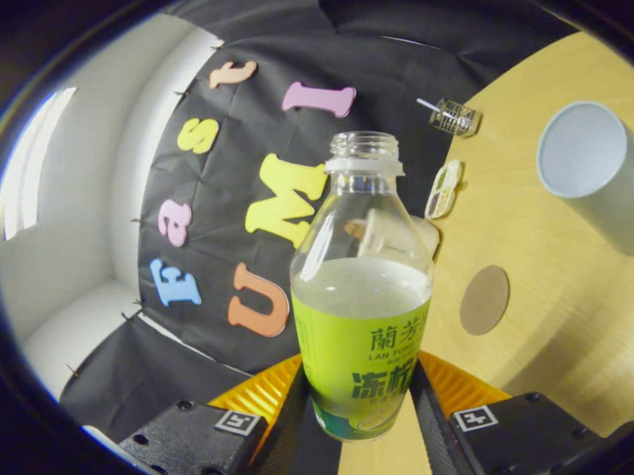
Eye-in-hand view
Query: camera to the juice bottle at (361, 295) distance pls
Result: 76 millimeters.
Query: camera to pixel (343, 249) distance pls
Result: 83 millimeters.
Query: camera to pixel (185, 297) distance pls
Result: 1047 millimeters.
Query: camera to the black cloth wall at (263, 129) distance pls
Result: 877 millimeters.
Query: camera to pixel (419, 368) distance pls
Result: 97 millimeters.
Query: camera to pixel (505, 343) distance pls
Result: 186 millimeters.
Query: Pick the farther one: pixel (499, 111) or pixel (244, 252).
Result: Pixel (244, 252).
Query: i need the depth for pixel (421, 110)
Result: 697 millimeters.
